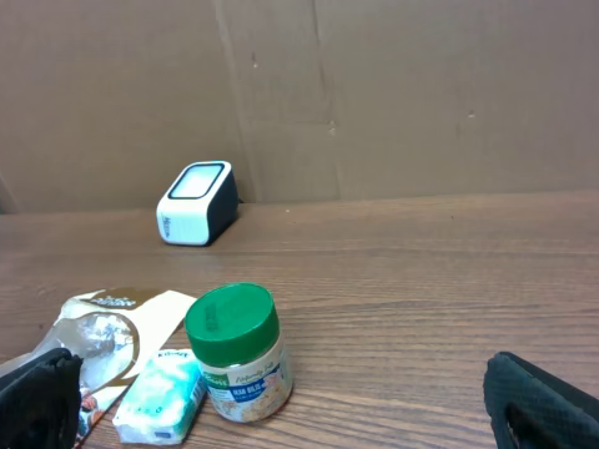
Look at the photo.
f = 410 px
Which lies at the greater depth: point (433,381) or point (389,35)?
point (389,35)
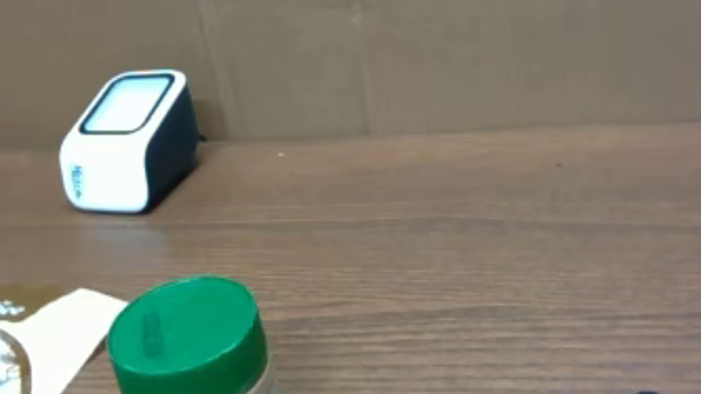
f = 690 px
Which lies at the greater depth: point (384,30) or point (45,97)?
point (45,97)
